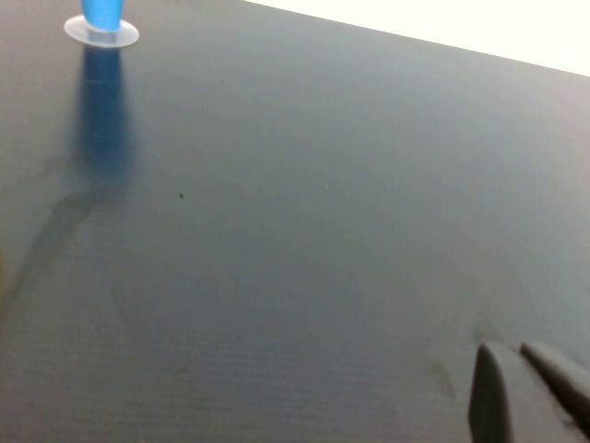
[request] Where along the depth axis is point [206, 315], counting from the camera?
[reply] About 0.250 m from the camera.
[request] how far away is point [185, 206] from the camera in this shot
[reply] That's 0.301 m.
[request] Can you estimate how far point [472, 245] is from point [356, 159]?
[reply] It's about 0.095 m.
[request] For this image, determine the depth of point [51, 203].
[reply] Roughly 0.280 m.
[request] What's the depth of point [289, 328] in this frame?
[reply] About 0.255 m.
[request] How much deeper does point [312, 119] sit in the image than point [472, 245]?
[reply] About 0.069 m further away.
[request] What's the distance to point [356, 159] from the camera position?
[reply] Somewhere near 0.375 m.
